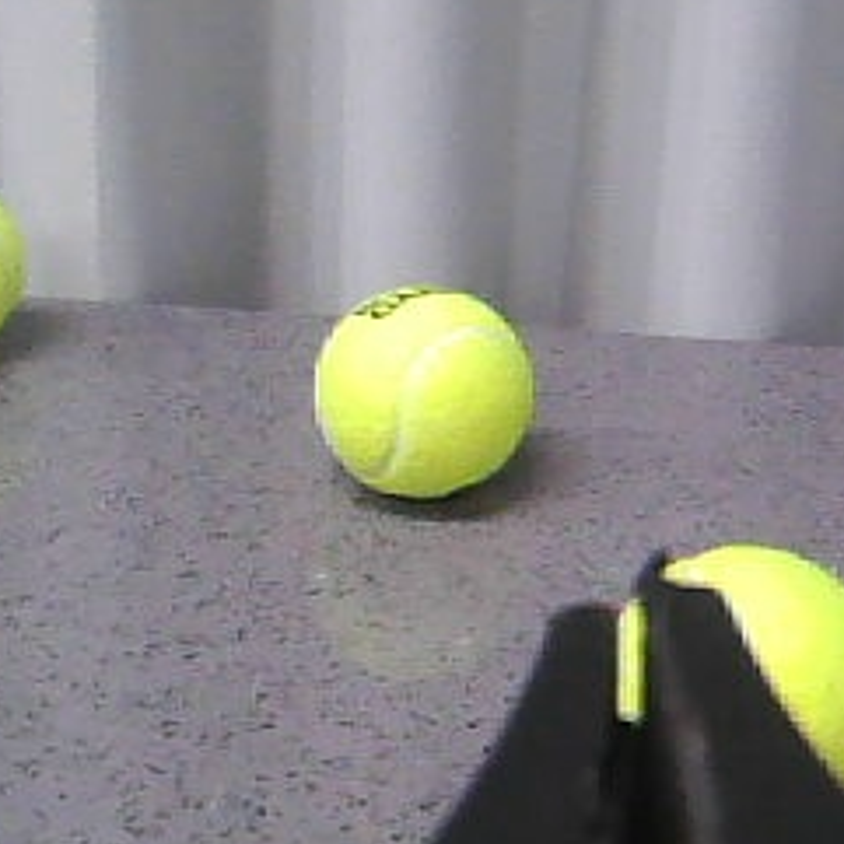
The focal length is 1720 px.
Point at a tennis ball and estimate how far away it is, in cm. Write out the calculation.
Pixel: (422, 376)
Endpoints: (316, 393), (534, 393)
Span in the image = 534 - 316 = 218 px
Actual span ≈ 6.7 cm
Distance from the camera = focal length × actual span / span in the image = 1720 × 6.7 / 218 = 52.9 cm
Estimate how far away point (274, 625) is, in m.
0.472
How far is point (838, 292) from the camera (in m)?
0.719
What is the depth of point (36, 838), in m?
0.385
